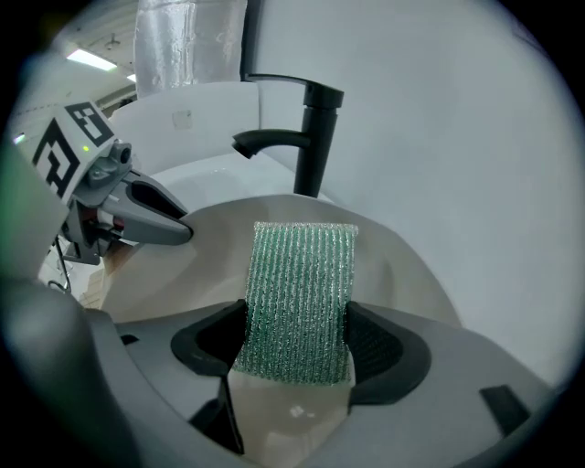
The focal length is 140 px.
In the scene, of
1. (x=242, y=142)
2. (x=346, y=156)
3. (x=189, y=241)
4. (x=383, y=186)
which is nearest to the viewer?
(x=242, y=142)

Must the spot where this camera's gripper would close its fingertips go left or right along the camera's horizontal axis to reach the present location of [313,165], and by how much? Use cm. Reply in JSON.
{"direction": "right", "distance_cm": 3.0}

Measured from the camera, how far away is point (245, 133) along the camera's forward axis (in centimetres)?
11.0

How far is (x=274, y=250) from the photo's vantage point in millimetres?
95

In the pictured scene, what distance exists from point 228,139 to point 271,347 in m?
0.531

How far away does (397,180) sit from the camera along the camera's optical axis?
16.1 cm

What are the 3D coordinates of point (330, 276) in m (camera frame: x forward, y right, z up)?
(0.084, 0.023, -0.027)

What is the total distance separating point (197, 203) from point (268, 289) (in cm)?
26.6

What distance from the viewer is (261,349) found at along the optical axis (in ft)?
0.235

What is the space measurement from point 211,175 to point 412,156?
16.03 inches

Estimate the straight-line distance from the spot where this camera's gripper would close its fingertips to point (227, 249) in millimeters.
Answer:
109

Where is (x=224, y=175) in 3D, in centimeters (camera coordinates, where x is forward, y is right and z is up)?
(31.2, -17.6, 15.0)

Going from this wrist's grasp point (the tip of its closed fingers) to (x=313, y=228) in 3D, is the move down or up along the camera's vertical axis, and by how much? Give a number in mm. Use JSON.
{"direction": "up", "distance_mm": 57}

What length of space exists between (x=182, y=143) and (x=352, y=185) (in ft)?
1.624

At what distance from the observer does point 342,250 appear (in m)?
0.089

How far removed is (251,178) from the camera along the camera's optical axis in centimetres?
30.8

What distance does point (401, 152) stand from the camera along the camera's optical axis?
0.465ft

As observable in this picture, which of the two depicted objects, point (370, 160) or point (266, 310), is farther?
point (370, 160)

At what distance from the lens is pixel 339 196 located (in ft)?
0.843

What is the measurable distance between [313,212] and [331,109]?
0.112 meters

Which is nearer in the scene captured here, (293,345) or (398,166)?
(293,345)

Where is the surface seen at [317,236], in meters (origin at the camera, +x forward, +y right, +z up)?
(0.094, 0.016, -0.001)

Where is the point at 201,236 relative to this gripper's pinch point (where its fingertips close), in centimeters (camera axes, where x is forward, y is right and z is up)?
(4.7, -10.8, 5.1)

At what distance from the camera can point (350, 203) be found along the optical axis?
24.0 centimetres

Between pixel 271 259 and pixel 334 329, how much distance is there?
0.198 feet

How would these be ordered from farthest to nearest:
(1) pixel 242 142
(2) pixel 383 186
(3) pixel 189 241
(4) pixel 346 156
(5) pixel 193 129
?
1. (5) pixel 193 129
2. (4) pixel 346 156
3. (2) pixel 383 186
4. (3) pixel 189 241
5. (1) pixel 242 142

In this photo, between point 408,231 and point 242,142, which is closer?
point 242,142
